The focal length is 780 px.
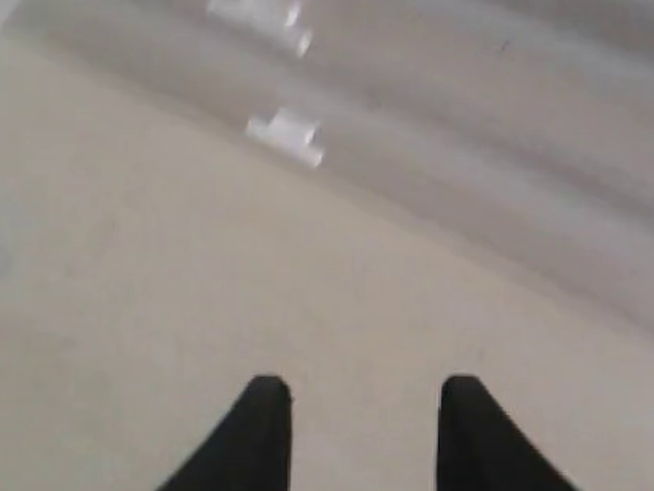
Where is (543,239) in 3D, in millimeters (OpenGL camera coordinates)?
(80, 2, -286)

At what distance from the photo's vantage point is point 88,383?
0.289 metres

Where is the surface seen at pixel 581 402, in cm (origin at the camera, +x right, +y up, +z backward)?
(9.1, -5.6, -27.6)

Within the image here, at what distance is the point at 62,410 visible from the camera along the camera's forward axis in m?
0.286

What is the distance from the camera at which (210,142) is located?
1.045 feet

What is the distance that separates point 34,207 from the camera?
313 millimetres

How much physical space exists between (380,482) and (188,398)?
7.4 cm

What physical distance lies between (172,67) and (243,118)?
0.114 ft

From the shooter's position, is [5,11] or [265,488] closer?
[265,488]

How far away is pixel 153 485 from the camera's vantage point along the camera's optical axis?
0.276 metres

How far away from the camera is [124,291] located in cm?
30.0

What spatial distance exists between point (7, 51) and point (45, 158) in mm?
55

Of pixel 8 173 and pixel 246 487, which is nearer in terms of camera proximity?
pixel 246 487

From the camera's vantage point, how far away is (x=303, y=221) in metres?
0.305

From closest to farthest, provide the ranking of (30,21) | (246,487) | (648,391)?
(246,487) < (648,391) < (30,21)

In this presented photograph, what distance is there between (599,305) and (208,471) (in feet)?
0.748

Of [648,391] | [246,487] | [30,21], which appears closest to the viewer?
[246,487]

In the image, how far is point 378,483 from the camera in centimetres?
27.2

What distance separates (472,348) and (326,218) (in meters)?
0.075

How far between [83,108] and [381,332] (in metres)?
0.153

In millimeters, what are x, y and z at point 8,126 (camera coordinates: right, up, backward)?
(-128, 48, -326)

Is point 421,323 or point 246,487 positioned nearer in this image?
point 246,487

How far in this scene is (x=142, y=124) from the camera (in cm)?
32.3
